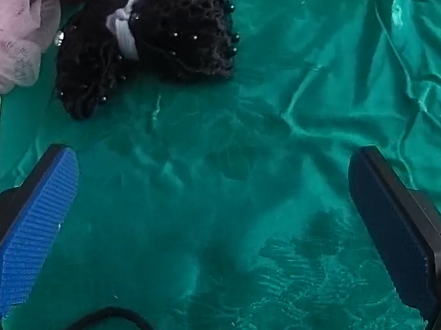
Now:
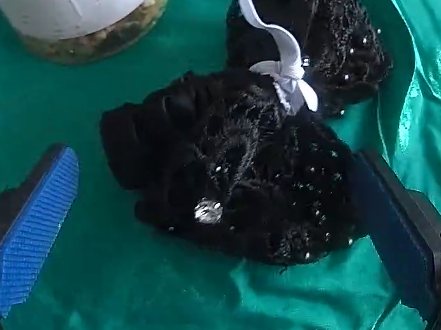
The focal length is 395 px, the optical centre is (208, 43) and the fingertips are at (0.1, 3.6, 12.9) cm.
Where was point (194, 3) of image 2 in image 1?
out of view
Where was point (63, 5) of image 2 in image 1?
out of view
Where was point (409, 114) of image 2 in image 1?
[400, 8]
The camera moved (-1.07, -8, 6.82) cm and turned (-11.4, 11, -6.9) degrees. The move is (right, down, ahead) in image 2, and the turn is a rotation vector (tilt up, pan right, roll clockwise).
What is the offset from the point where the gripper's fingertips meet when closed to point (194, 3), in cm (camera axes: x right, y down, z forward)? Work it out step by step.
In image 1: out of view, so can't triangulate
Estimated depth ≈ 18.8 cm
Right of the camera = (x - centre x) × depth / focal length = (194 - 208) × 18.8 / 395 = -0.7 cm
Down from the camera = (y - centre y) × depth / focal length = (3 - 43) × 18.8 / 395 = -1.9 cm
Offset = (right, down, depth) - fingertips = (-0.7, -1.9, 18.8) - (0.1, 3.6, 12.9) = (-0.8, -5.5, 5.9) cm
Between the fingers? no
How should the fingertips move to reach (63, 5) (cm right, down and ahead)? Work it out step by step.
In image 1: out of view, so can't triangulate
Estimated depth ≈ 14.0 cm
Right of the camera ≈ -5.4 cm
Down from the camera ≈ -1.4 cm
Offset = (right, down, depth) - fingertips = (-5.4, -1.4, 14.0) - (0.1, 3.6, 12.9) = (-5.5, -5.0, 1.1) cm
Between the fingers? no
